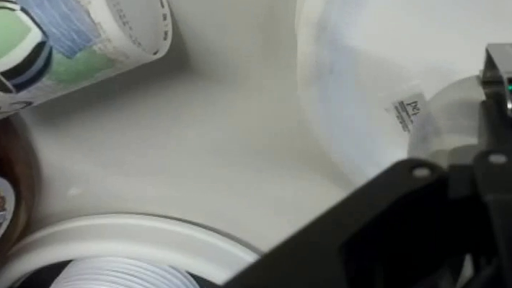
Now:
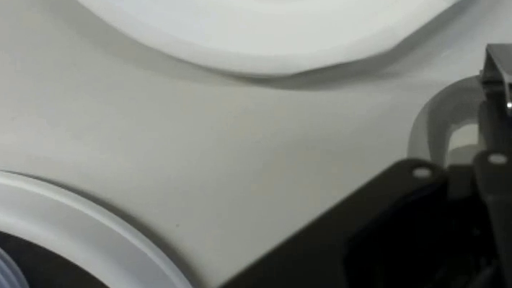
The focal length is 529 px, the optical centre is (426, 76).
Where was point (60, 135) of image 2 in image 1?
[257, 209]
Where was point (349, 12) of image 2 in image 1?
hidden
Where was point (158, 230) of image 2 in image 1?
hidden
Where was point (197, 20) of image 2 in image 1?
hidden
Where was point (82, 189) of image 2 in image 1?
[255, 244]
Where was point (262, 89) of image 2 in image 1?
hidden
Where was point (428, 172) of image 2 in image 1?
on the gripper
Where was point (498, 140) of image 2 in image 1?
on the gripper
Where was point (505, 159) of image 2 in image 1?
on the gripper
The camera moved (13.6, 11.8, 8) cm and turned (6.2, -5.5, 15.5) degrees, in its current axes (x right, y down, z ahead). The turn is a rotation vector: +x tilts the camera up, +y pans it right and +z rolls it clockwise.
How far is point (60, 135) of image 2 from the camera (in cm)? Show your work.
In image 1: (257, 209)
Lens distortion: small
With the camera's turn undone = (257, 209) rotated by (-6.2, 5.5, -15.5) degrees = (355, 302)
Shift in x = 355 − 60 = 295 px
Pixels from centre = 355 − 426 = -71 px
Depth = (focal length × move right − pixels from centre × move ahead) ÷ shift = (529 × 13.6 − (-71) × 8) ÷ 295 = (7194.4 − (-568)) ÷ 295 = 7762.4 ÷ 295 = 26.3 cm
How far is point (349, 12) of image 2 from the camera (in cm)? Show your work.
In image 1: hidden, so can't triangulate
Estimated depth ≈ 23.7 cm
